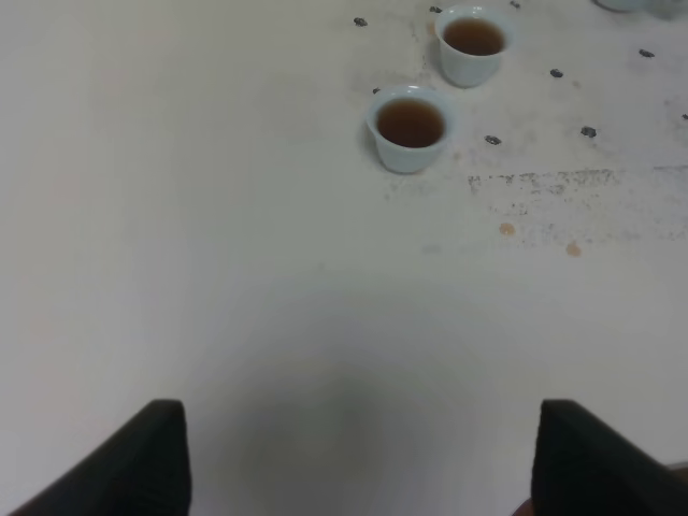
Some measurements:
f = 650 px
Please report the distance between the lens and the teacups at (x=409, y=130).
I'd say 16 in.
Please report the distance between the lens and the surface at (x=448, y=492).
I'd say 13 in.
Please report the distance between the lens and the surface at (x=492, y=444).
I'd say 13 in.
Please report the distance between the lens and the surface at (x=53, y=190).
I'd say 16 in.
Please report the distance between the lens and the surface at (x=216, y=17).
I'd say 20 in.
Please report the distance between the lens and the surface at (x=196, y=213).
I'd say 16 in.
